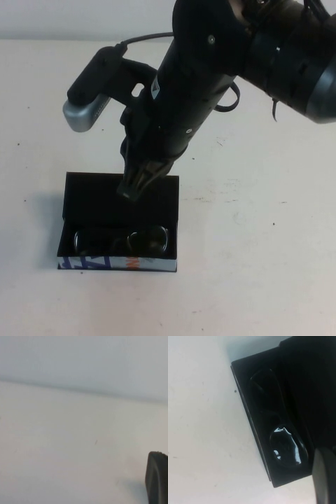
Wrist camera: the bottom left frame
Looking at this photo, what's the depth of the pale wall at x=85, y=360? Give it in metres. 0.577 metres
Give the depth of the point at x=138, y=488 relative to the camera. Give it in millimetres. 346 millimetres
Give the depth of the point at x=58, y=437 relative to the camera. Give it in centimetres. 43.3 centimetres
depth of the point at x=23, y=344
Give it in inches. 23.2 inches
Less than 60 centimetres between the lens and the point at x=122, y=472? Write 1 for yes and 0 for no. 1
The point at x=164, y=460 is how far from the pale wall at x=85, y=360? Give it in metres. 0.513 metres
